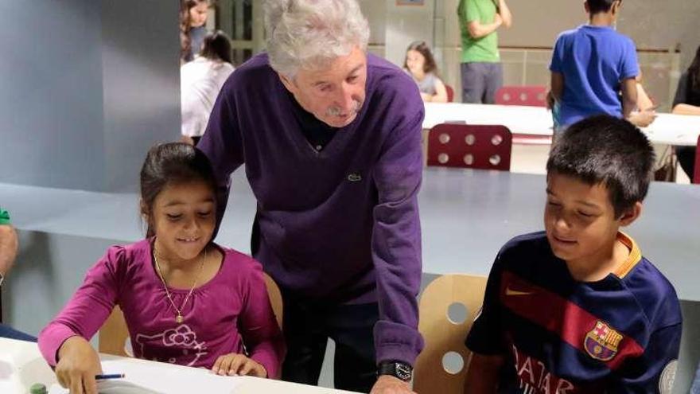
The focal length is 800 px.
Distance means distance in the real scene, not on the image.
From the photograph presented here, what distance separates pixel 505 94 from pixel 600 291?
477 cm

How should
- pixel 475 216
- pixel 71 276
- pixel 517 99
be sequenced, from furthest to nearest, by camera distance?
1. pixel 517 99
2. pixel 475 216
3. pixel 71 276

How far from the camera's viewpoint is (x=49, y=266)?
2414 millimetres

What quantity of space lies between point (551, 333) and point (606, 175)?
0.29m

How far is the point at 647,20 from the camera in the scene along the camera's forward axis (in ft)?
19.7

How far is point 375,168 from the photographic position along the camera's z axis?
56.2 inches

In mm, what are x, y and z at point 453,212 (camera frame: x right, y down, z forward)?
(377, 55, 2910)

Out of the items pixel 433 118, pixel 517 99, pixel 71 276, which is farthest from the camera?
pixel 517 99

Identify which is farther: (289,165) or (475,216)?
(475,216)

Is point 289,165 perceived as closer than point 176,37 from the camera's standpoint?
Yes

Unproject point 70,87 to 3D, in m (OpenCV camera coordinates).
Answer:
(-0.96, -0.38, 2.76)

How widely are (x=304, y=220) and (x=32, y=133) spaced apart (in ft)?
5.58

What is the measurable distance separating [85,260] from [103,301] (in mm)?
935

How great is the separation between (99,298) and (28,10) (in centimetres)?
166

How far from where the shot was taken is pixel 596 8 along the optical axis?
3.75 meters

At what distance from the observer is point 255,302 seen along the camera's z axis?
1560mm

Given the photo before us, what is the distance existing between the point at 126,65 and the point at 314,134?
161 centimetres

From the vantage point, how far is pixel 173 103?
10.4 feet

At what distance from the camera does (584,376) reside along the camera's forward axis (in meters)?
1.35

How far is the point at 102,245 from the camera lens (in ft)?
7.68

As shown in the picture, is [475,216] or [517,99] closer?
[475,216]

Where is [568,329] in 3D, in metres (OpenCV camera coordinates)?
(0.38, 0.23, 1.38)

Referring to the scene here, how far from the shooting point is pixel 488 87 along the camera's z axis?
6031 mm
